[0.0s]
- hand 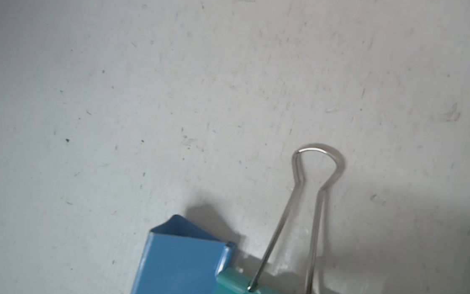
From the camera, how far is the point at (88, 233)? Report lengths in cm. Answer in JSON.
{"result_cm": 15.4}

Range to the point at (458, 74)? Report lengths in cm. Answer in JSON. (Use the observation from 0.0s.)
{"result_cm": 8.2}

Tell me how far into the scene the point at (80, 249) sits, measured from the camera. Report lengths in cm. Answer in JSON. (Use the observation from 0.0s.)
{"result_cm": 15.5}

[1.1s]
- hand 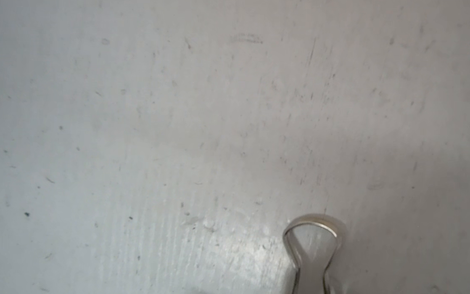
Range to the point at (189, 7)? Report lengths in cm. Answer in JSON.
{"result_cm": 10.5}

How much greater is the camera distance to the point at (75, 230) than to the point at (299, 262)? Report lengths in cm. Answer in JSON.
{"result_cm": 3.7}

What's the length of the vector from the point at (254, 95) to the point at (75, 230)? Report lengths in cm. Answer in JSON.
{"result_cm": 9.4}

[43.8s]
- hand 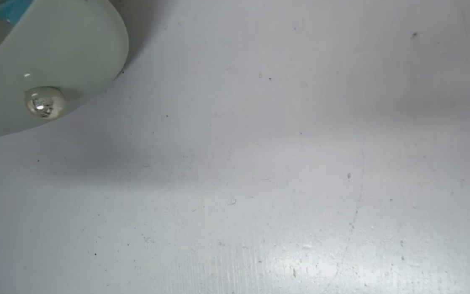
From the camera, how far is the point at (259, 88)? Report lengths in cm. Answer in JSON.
{"result_cm": 19.0}

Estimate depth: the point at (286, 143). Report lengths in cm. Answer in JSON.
{"result_cm": 18.4}

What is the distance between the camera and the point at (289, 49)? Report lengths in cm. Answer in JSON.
{"result_cm": 17.6}

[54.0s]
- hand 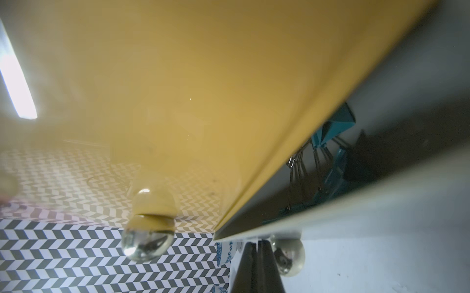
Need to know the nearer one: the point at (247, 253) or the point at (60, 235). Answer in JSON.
{"result": "point at (247, 253)"}

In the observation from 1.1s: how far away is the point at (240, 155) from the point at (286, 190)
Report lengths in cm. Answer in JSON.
{"result_cm": 2.0}

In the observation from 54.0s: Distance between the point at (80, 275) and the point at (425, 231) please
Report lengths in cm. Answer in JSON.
{"result_cm": 84.0}

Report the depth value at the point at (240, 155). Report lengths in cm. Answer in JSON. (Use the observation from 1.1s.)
{"result_cm": 10.1}

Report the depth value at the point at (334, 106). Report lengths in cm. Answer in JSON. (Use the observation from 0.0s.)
{"result_cm": 10.1}

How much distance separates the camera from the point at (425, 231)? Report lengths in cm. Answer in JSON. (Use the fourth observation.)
{"result_cm": 8.2}

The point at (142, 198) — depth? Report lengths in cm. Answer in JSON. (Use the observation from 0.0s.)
{"result_cm": 14.0}

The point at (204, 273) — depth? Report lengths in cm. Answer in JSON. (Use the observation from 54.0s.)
{"result_cm": 66.1}

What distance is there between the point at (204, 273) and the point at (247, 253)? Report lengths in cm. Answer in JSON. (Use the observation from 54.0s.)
{"result_cm": 73.3}

